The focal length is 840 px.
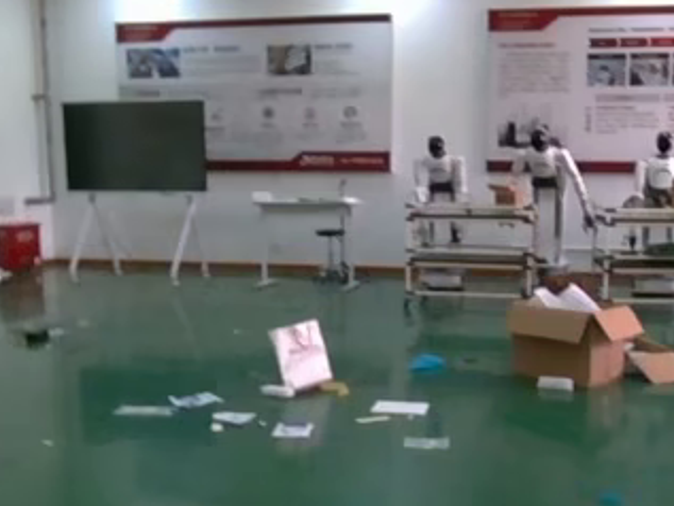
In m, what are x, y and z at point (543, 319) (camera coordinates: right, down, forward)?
(1.057, 0.343, 4.182)

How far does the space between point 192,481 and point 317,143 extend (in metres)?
5.524

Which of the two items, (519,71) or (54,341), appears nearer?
(54,341)

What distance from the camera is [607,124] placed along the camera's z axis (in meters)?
7.473

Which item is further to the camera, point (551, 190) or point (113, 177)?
point (113, 177)

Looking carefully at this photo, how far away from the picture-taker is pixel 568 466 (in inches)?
122.86

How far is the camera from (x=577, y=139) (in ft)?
24.784

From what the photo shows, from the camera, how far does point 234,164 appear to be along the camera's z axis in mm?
8453

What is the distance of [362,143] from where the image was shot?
809.5 centimetres

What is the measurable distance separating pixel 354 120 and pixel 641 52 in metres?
2.714

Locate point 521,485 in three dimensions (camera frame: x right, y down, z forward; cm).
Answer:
(67.1, 84.9, 293.5)

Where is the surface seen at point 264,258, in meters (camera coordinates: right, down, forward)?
(-0.696, 0.063, 8.423)

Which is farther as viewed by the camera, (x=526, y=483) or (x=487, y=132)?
(x=487, y=132)

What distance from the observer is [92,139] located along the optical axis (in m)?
8.506

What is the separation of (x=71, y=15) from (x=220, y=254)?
277.4cm

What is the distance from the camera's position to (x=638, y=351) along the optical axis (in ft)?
14.438

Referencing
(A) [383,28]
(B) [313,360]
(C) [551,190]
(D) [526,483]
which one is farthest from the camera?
(A) [383,28]

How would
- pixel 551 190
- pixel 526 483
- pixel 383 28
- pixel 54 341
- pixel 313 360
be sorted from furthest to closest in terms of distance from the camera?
pixel 383 28
pixel 551 190
pixel 54 341
pixel 313 360
pixel 526 483

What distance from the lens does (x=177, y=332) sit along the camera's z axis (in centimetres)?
567.7

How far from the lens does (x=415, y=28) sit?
25.876ft

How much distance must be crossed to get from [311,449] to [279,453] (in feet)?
0.419

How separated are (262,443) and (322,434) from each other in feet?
0.841

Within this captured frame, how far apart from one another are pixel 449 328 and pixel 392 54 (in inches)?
129.88
